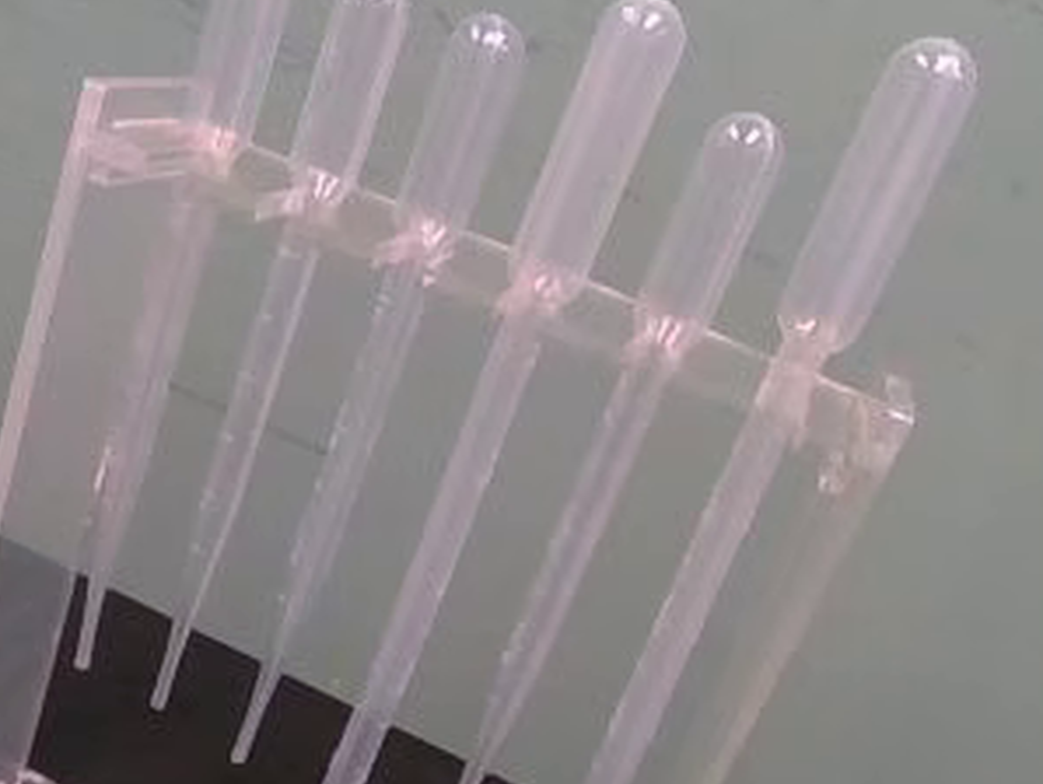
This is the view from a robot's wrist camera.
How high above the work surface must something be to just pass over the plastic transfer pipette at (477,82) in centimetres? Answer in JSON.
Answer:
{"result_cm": 21.7}
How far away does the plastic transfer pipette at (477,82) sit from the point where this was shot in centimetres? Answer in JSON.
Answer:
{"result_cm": 23.3}
